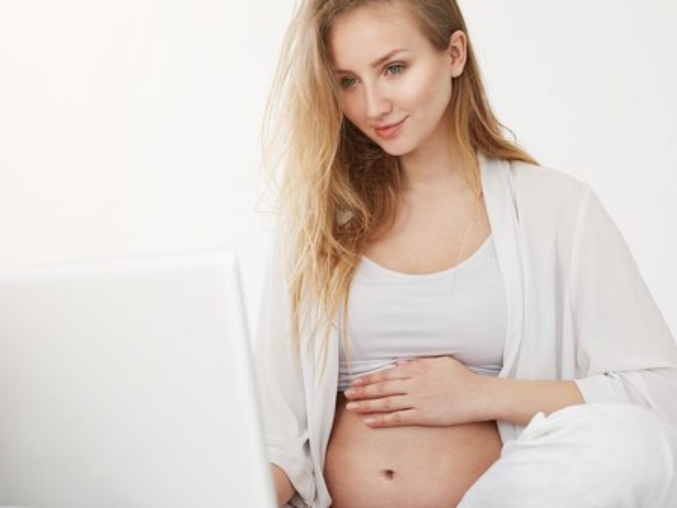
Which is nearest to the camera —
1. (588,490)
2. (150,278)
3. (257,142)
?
(150,278)

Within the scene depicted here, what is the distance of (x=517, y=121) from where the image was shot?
3.47 metres

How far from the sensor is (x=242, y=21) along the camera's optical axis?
3.96 meters

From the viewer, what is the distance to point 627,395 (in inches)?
66.6

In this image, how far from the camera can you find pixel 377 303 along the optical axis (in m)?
1.83

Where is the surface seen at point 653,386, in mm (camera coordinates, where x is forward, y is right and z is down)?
(1705, 481, 202)

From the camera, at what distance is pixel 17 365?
1185 millimetres

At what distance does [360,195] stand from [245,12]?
2171 mm

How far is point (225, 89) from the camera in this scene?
3961mm

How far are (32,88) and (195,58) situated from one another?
28.8 inches

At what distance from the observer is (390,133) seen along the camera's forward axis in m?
1.83

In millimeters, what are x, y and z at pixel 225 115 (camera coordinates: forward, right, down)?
(3954, -401, -492)

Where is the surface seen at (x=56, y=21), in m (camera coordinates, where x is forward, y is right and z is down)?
(4.29, -1.09, -0.90)

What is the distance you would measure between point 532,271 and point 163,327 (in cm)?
90

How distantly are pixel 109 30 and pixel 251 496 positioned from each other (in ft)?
11.3

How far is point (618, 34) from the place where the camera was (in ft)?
11.2

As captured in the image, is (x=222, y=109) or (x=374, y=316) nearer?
(x=374, y=316)

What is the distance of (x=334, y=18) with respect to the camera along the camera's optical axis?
1.87 metres

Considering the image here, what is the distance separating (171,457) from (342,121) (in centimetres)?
100

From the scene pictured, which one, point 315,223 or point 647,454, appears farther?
point 315,223

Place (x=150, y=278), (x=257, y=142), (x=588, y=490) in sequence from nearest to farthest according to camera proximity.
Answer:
1. (x=150, y=278)
2. (x=588, y=490)
3. (x=257, y=142)

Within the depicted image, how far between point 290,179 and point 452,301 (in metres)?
0.38
